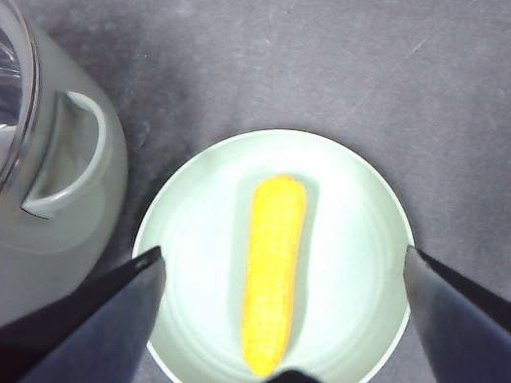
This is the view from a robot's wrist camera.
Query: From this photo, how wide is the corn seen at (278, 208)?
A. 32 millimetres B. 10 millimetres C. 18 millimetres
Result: A
